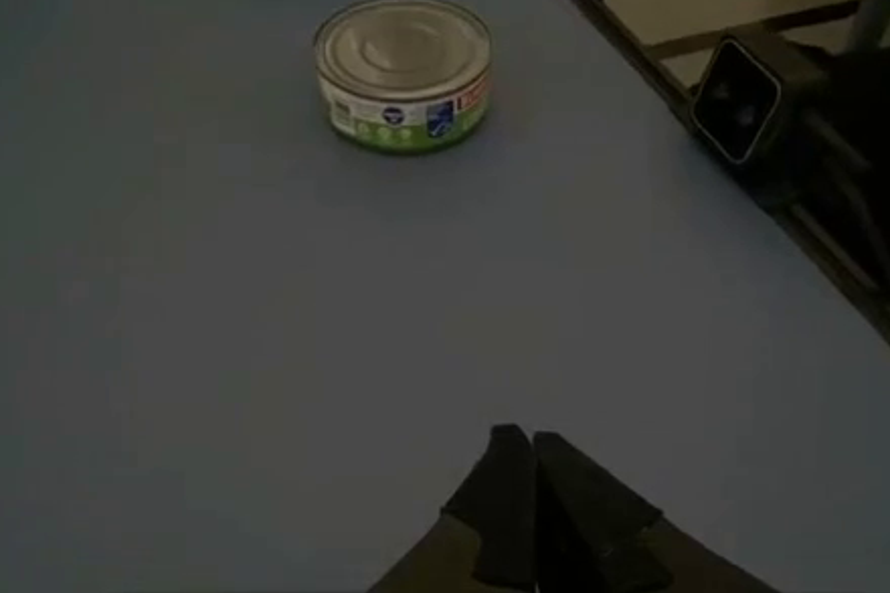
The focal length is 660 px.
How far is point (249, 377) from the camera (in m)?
0.248
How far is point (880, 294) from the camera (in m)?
0.280
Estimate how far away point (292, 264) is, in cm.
27.8
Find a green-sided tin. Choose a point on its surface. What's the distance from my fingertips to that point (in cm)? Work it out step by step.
Where the fingertips would meet: pixel (542, 466), depth ~ 11.0 cm
Green-sided tin: pixel (403, 45), depth ~ 30.8 cm
Forward = object depth - fingertip depth = 30.8 - 11.0 = 19.8 cm
Right of the fingertips ~ -4.7 cm
Down from the fingertips ~ -16.4 cm
Straight-line distance = sqrt(forward**2 + right**2 + down**2) = sqrt(19.8**2 + (-4.7)**2 + (-16.4)**2) = 26.1 cm
